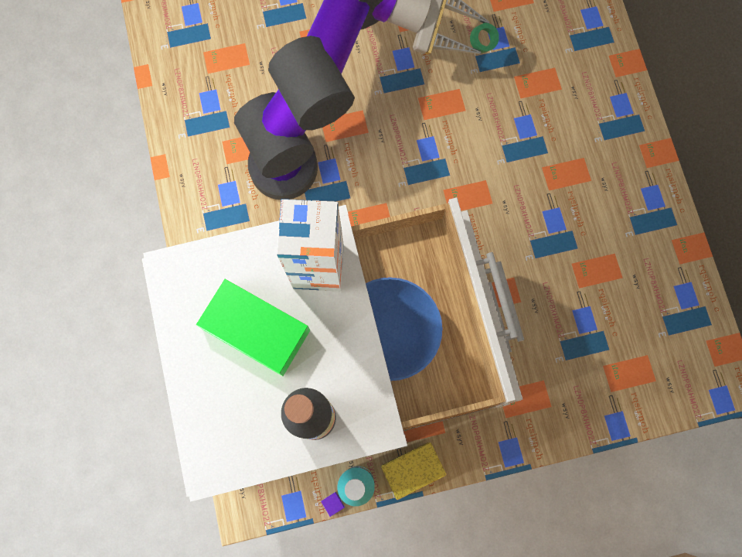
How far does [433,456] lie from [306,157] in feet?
1.879

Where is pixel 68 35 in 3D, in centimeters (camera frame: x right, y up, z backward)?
(-92.9, 74.4, -230.7)

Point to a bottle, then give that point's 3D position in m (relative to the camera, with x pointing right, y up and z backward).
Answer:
(308, 414), at (-0.068, -0.146, -0.808)

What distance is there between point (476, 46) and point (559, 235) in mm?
389

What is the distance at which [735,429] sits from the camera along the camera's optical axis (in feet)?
6.694

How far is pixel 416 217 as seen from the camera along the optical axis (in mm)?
1139

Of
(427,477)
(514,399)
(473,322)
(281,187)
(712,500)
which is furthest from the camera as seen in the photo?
(712,500)

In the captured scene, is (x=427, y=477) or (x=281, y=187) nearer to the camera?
(x=427, y=477)

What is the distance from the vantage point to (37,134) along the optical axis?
7.331ft

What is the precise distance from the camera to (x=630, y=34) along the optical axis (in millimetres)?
1542

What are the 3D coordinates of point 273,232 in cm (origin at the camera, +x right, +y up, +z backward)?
(-14.1, 6.7, -109.4)

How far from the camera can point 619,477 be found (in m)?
2.013

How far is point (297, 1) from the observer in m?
1.559

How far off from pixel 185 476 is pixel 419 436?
0.483m

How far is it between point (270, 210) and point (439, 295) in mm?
455

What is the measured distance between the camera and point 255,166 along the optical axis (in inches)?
56.72

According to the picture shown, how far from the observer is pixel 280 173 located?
1.345m

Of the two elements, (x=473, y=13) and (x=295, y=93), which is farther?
(x=473, y=13)
